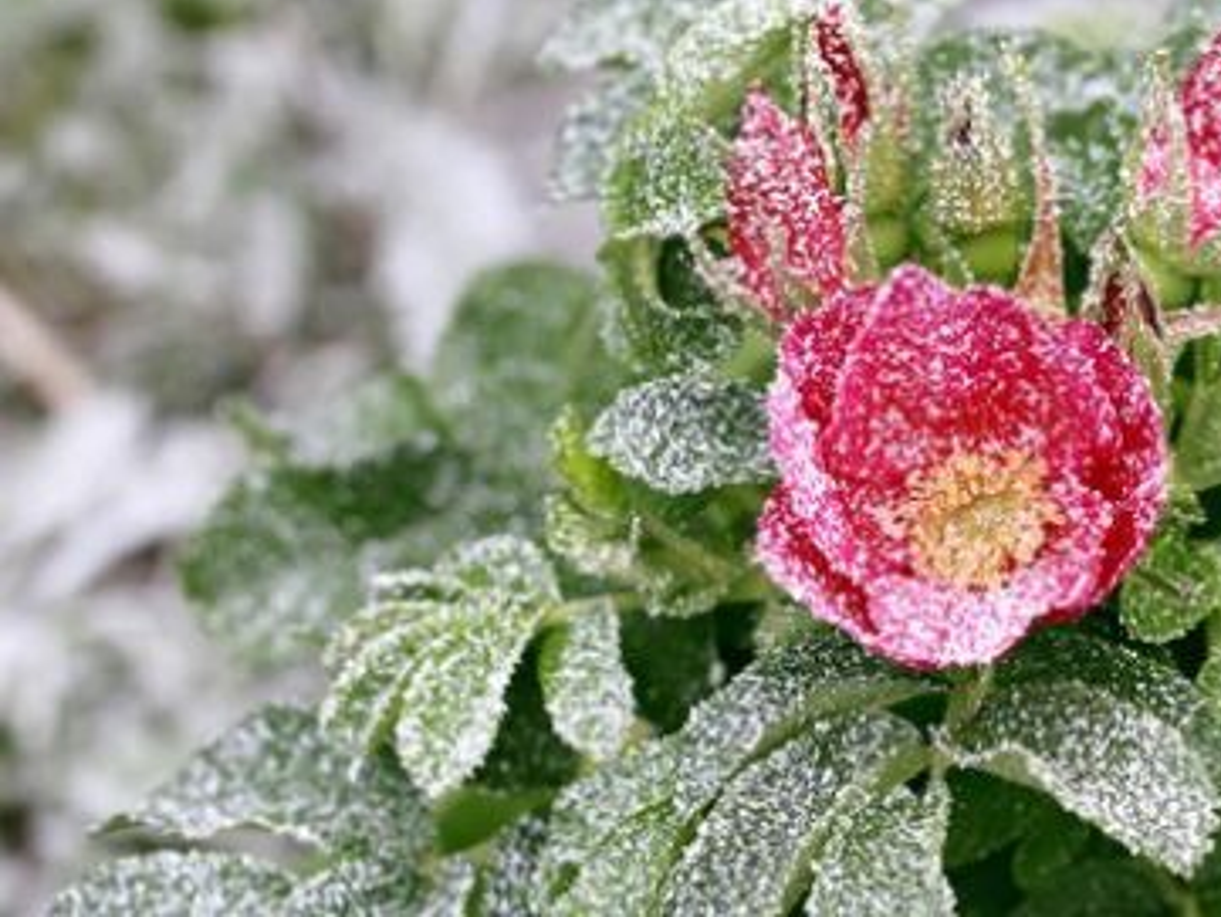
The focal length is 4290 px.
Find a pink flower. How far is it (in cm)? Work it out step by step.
Location: (955, 468)
Edge pixels: (779, 461), (1161, 475)
Size in pixels = sqrt((1161 - 779)^2 + (475 - 461)^2) = 382 px
Actual size ≈ 5.2 cm
Depth = focal length * actual size / size in pixels = 4290 * 5.2 / 382 = 58.4 cm
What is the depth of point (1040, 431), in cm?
58.9
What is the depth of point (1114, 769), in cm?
58.7
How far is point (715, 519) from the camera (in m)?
0.655
